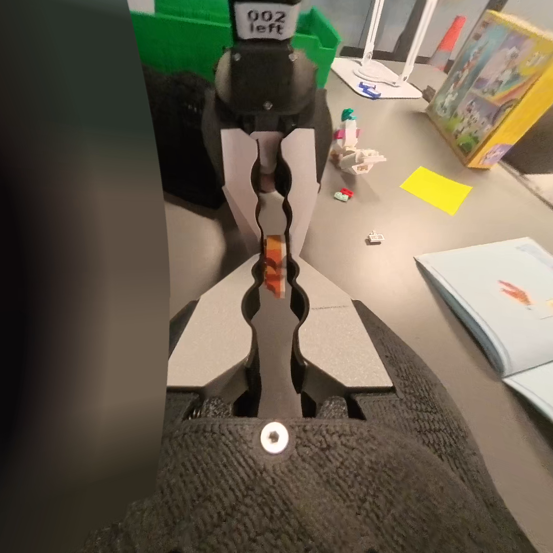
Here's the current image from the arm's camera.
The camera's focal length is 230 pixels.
How far into the scene is the spot at pixel (x=299, y=405), counting from the camera?
0.163 m
How far into the scene is the spot at pixel (x=489, y=470), counting from the camera?
0.153 m
How far into the scene is the spot at pixel (x=447, y=134), counting from the camera?
0.415 m
